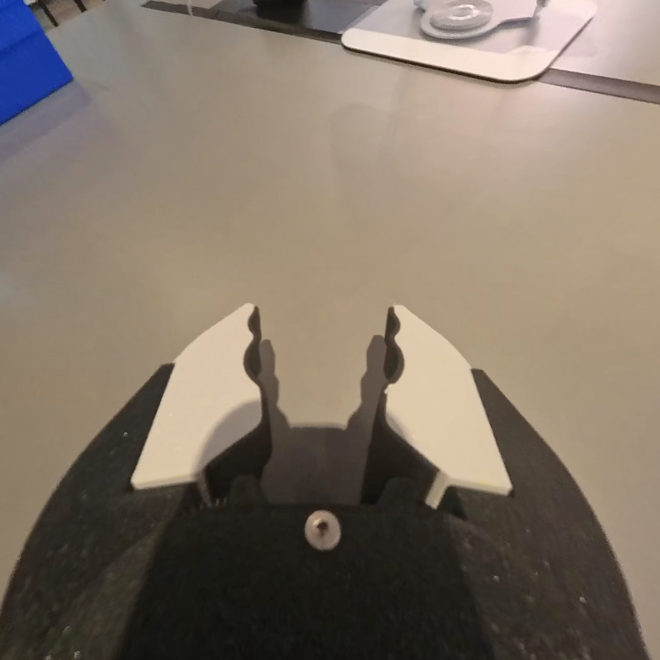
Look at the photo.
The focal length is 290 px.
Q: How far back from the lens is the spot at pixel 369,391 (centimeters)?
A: 16.5
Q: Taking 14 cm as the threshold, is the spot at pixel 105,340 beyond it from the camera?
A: yes
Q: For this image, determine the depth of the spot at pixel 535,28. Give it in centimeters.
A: 29.6
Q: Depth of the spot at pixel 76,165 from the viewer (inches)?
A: 12.0
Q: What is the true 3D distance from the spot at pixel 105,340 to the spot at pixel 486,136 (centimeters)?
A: 33.4
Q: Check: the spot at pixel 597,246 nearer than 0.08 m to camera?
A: no
